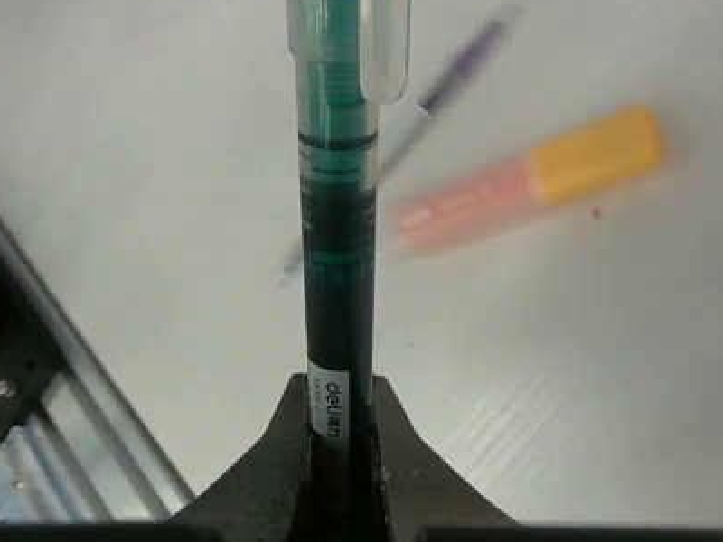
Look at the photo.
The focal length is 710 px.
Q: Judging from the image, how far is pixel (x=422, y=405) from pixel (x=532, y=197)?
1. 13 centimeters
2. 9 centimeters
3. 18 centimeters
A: 2. 9 centimeters
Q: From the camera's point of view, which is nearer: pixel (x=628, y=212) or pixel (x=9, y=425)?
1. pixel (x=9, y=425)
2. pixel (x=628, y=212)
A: 2. pixel (x=628, y=212)
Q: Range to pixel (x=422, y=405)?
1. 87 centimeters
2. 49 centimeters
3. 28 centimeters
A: 3. 28 centimeters
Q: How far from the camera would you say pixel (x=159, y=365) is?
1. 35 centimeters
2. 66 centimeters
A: 1. 35 centimeters
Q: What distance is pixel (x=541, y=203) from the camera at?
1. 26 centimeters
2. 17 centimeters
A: 1. 26 centimeters
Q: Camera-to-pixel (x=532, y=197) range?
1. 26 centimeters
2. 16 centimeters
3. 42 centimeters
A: 1. 26 centimeters
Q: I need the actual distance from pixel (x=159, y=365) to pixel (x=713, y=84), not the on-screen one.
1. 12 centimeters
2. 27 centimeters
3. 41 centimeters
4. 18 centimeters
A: 2. 27 centimeters
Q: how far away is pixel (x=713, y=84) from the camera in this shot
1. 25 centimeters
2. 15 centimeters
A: 1. 25 centimeters
